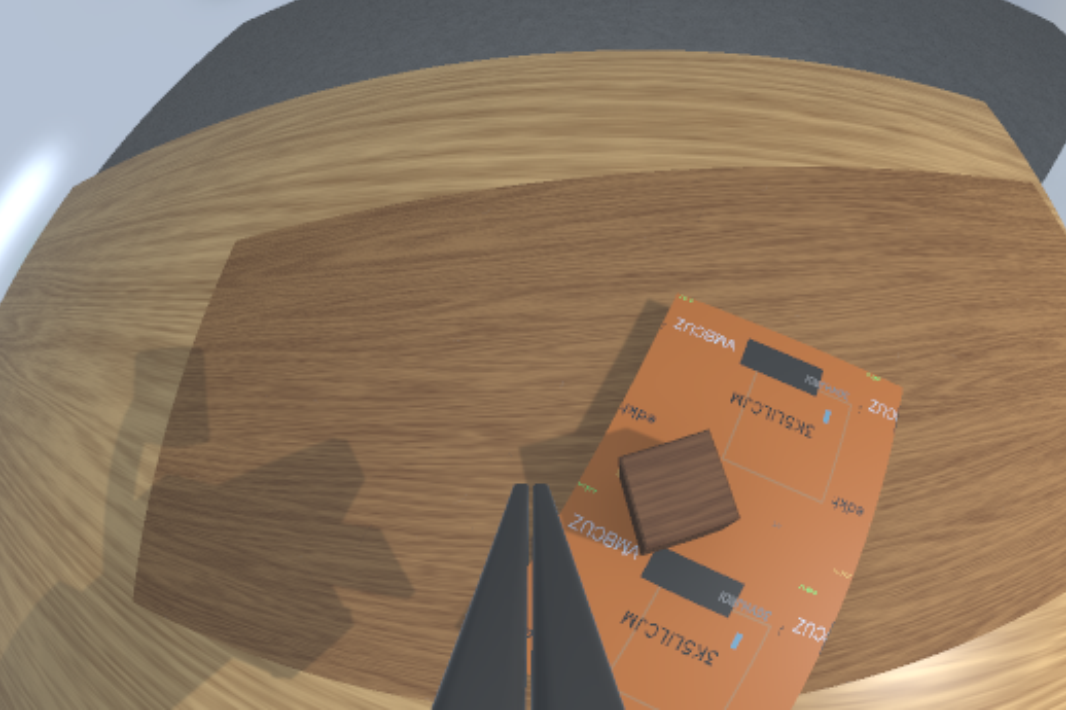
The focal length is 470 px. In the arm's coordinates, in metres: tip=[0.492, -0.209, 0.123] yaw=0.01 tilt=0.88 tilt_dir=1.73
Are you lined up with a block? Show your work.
Block: pixel (676, 492)
Going straight down, the gripper lands at: (571, 547)
Offset right in the image ≈ 0.038 m
Offset up in the image ≈ 0.013 m
Image right, in the arm's axes = (cos(yaw), sin(yaw)) = (cos(0.01), sin(0.01)) = (1.000, 0.010)
Image up, in the arm's axes = (-sin(yaw), cos(yaw)) = (-0.010, 1.000)
Move = offset right * image right + offset up * image up = 0.038 * (1.000, 0.010) + 0.013 * (-0.010, 1.000) = (0.038, 0.013) m
New position = tip + move = (0.492, -0.209) + (0.038, 0.013) = (0.530, -0.196) m
Length of the move = sqrt(0.038^2 + 0.013^2) = 0.040 m
Lined up (within 0.02 m)? 0.040 >= 0.02, so no
